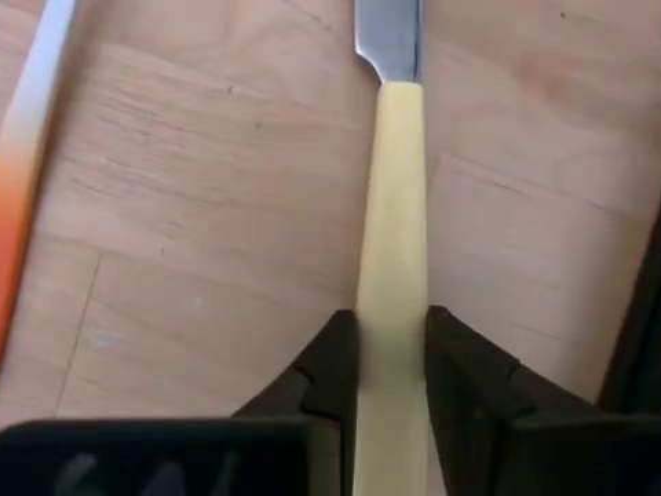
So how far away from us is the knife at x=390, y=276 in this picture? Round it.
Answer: 4 inches.
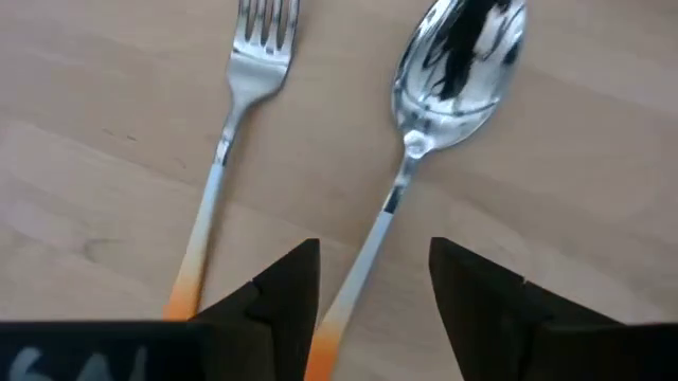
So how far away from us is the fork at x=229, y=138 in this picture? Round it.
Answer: 6 inches.
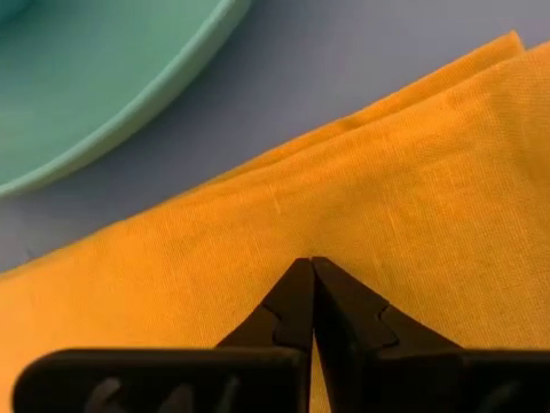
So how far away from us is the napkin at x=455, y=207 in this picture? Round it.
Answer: 4 inches.
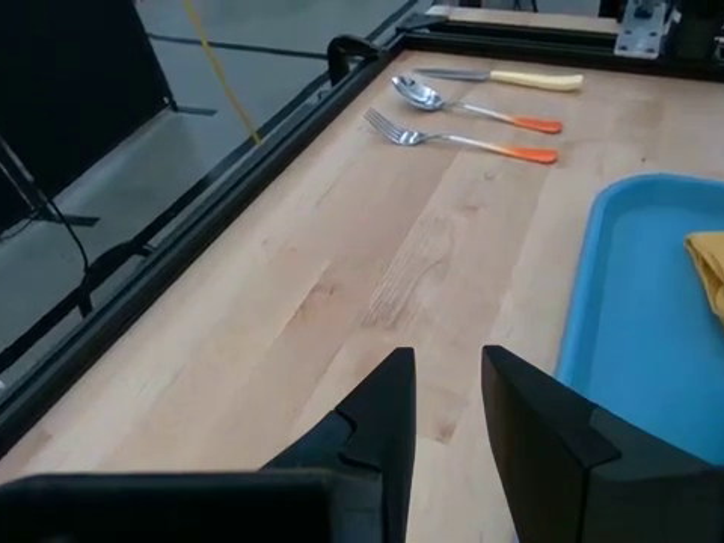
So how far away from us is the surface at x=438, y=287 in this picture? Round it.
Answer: 15 inches.
